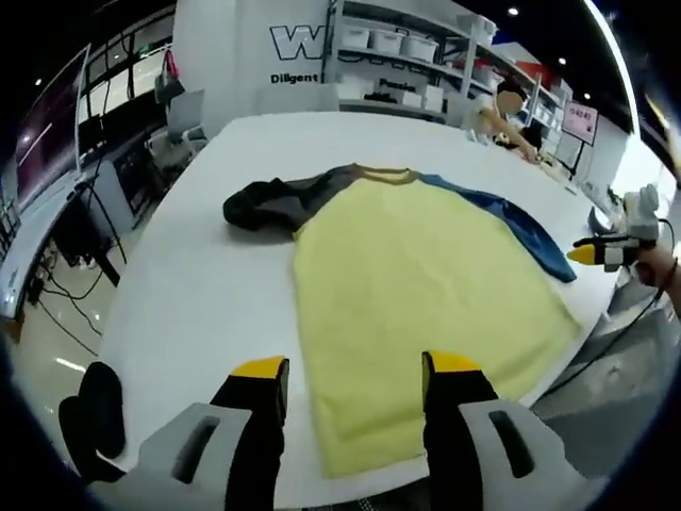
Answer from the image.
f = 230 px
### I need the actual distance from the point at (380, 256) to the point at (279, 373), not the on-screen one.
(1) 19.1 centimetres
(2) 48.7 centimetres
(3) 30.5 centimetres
1

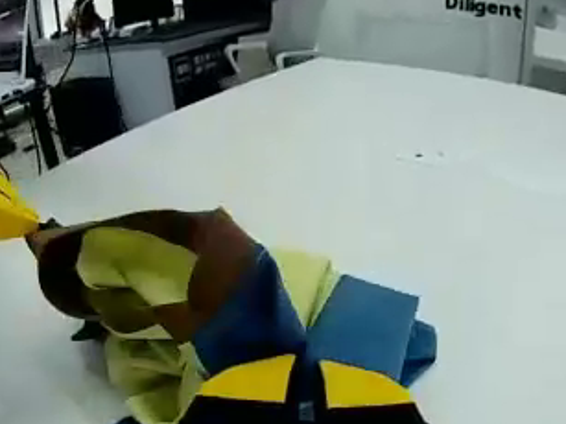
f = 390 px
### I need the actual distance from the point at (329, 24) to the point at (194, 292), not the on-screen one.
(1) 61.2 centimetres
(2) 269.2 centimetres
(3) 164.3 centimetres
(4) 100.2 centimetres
2

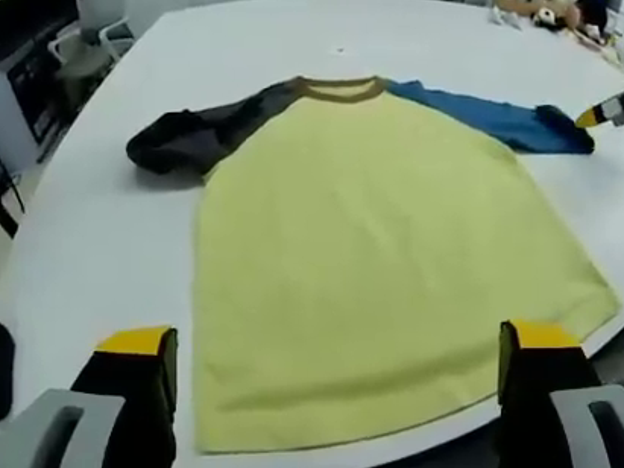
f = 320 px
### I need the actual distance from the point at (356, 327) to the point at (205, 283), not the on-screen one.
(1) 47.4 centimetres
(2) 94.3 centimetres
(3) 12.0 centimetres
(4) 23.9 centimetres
3

